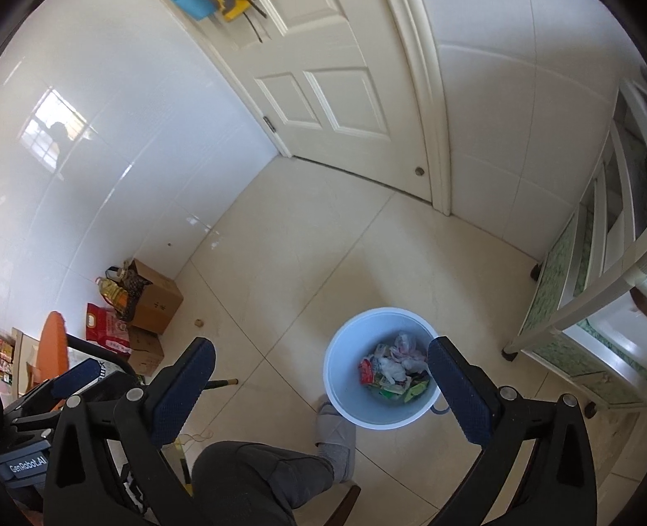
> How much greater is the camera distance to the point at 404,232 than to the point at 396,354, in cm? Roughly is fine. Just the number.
25
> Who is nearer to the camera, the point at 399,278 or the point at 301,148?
point at 399,278
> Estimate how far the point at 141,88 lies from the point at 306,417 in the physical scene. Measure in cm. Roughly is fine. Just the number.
148
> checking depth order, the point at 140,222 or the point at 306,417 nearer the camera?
point at 306,417
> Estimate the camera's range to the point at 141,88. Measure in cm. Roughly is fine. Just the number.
71
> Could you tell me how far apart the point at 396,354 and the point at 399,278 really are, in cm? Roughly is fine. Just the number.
28
